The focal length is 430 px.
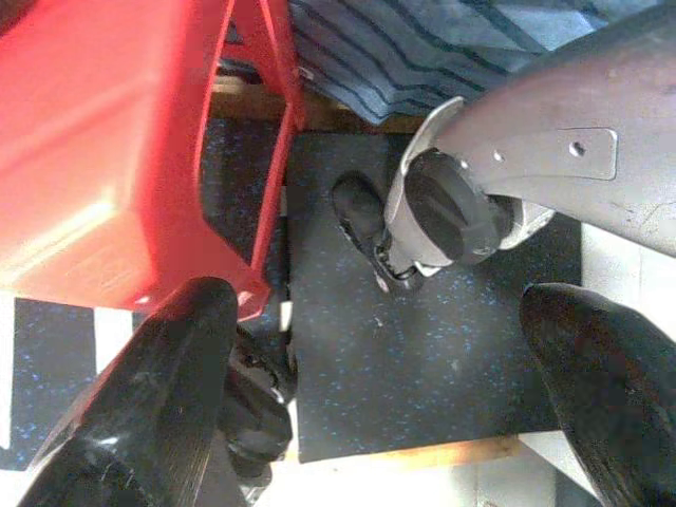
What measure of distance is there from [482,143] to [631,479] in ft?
0.586

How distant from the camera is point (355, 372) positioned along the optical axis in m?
0.645

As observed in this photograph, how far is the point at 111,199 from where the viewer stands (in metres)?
0.163

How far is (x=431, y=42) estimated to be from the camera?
38.1 centimetres

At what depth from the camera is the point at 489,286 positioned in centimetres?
66.6

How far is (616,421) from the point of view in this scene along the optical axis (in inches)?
2.68

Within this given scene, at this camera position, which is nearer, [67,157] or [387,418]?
[67,157]

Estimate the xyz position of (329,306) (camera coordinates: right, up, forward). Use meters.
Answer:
(-0.016, -0.084, 0.636)

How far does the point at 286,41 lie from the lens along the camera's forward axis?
43.0cm

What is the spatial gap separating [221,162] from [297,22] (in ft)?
0.798

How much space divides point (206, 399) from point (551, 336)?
0.229 ft

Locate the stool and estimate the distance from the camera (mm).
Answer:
[107,138], 164 mm

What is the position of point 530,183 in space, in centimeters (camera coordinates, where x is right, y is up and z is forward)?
(8.6, 3.0, 19.2)

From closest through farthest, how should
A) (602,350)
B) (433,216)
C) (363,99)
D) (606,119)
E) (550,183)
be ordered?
1. (602,350)
2. (606,119)
3. (550,183)
4. (433,216)
5. (363,99)

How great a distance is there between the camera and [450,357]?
66.3cm

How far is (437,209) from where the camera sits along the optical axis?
0.862ft

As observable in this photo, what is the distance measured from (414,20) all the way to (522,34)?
94mm

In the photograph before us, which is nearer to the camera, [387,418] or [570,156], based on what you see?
[570,156]
